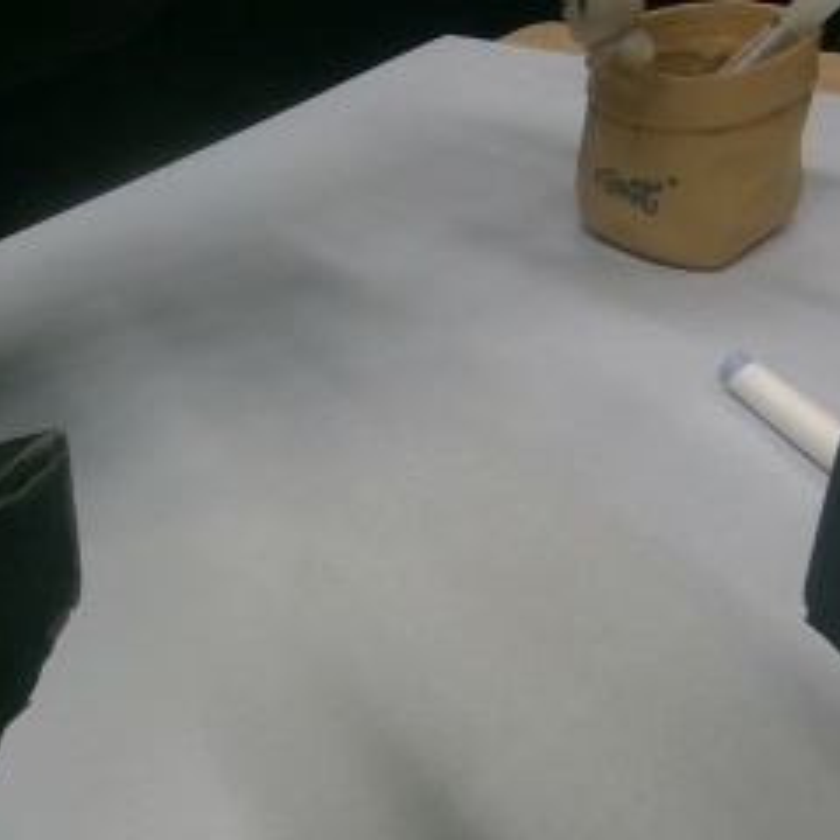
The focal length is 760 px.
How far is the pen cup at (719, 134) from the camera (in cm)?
27.0
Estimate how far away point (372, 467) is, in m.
0.26
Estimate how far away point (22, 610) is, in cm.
7.5
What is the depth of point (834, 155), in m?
0.34
